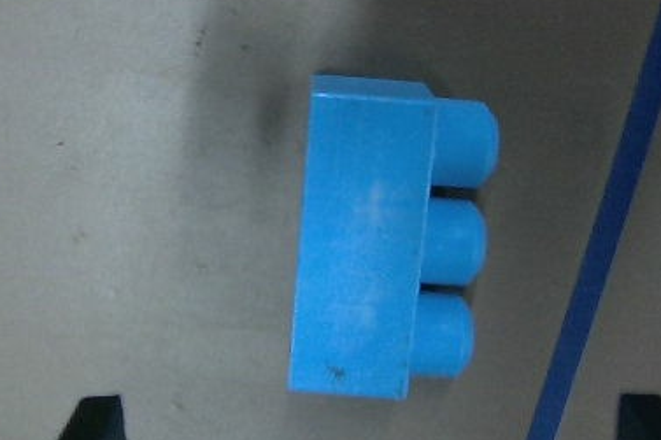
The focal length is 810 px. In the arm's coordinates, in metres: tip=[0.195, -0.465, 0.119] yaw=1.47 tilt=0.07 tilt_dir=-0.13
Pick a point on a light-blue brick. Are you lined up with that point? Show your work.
Light-blue brick: at (388, 237)
Where the gripper would land: (357, 259)
Gap right in the picture ~ 0.008 m
Gap up in the picture ~ 0.007 m
Picture right, in the arm's axes = (cos(yaw), sin(yaw)) = (cos(1.47), sin(1.47)) = (0.101, 0.995)
Picture up, in the arm's axes = (-sin(yaw), cos(yaw)) = (-0.995, 0.101)
Move = gap right * picture right + gap up * picture up = 0.008 * (0.101, 0.995) + 0.007 * (-0.995, 0.101) = (-0.006, 0.009) m
New position = tip + move = (0.195, -0.465) + (-0.006, 0.009) = (0.189, -0.456) m
Length of the move = sqrt((-0.006)**2 + 0.009**2) = 0.011 m
Lined up (within 0.02 m)? 0.011 < 0.02, so yes
